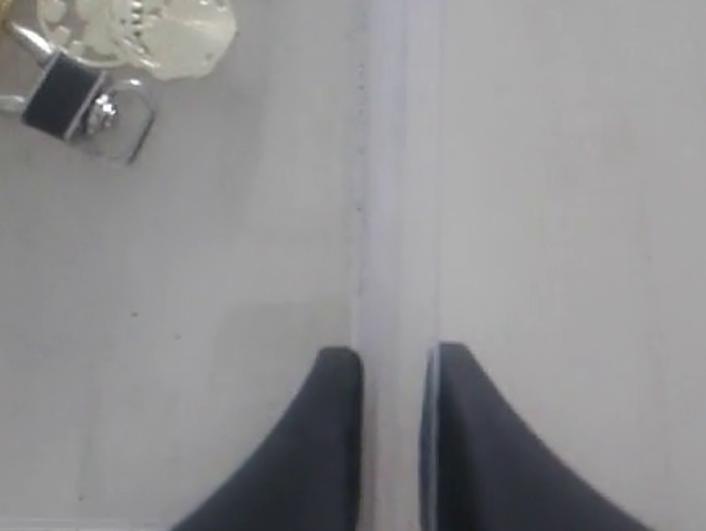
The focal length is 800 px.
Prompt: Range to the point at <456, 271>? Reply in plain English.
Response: Along the camera's viewing axis, the point at <456, 271> is 7.0 in out.

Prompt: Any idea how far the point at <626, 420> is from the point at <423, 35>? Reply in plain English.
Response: The straight-line distance between the point at <626, 420> and the point at <423, 35> is 3.8 in.

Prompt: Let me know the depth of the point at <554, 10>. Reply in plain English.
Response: Measured from the camera, the point at <554, 10> is 7.3 in away.

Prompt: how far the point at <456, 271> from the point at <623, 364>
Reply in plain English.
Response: The direct distance between the point at <456, 271> and the point at <623, 364> works out to 1.7 in.

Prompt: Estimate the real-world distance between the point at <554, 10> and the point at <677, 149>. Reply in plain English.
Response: The vector from the point at <554, 10> to the point at <677, 149> has a length of 1.7 in.

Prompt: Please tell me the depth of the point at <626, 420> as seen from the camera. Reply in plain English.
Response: The point at <626, 420> sits 6.9 in from the camera.

